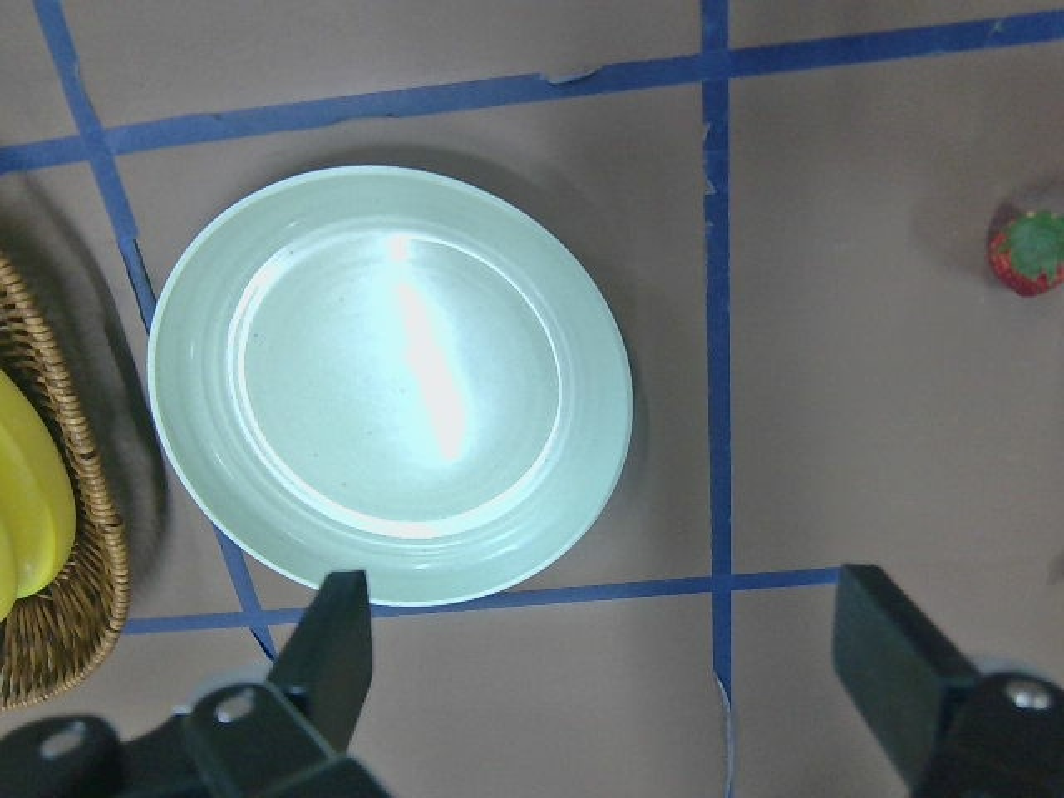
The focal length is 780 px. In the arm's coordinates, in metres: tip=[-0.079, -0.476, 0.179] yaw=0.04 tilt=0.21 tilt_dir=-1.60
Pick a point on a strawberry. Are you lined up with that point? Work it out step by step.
Strawberry: at (1028, 245)
Spot straight below the gripper: (587, 328)
Offset right in the picture ≈ 0.162 m
Offset up in the picture ≈ 0.031 m
Picture right, in the arm's axes = (cos(yaw), sin(yaw)) = (cos(0.04), sin(0.04)) = (0.999, 0.040)
Picture up, in the arm's axes = (-sin(yaw), cos(yaw)) = (-0.040, 0.999)
Move = offset right · picture right + offset up · picture up = 0.162 · (0.999, 0.040) + 0.031 · (-0.040, 0.999) = (0.161, 0.037) m
Target = tip + move = (-0.079, -0.476) + (0.161, 0.037) = (0.082, -0.439) m
Length of the move = √(0.161² + 0.037²) = 0.165 m
Lined up (within 0.02 m)? 0.165 ≥ 0.02, so no
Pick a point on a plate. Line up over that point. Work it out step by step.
Plate: at (389, 378)
Spot straight below the gripper: (587, 328)
Offset right in the picture ≈ -0.084 m
Offset up in the picture ≈ -0.026 m
Picture right, in the arm's axes = (cos(yaw), sin(yaw)) = (cos(0.04), sin(0.04)) = (0.999, 0.040)
Picture up, in the arm's axes = (-sin(yaw), cos(yaw)) = (-0.040, 0.999)
Move = offset right · picture right + offset up · picture up = -0.084 · (0.999, 0.040) + (-0.026) · (-0.040, 0.999) = (-0.083, -0.029) m
Target = tip + move = (-0.079, -0.476) + (-0.083, -0.029) = (-0.162, -0.505) m
Length of the move = √((-0.083)² + (-0.029)²) = 0.088 m
Lined up before the move (within 0.02 m)? 0.088 ≥ 0.02, so no
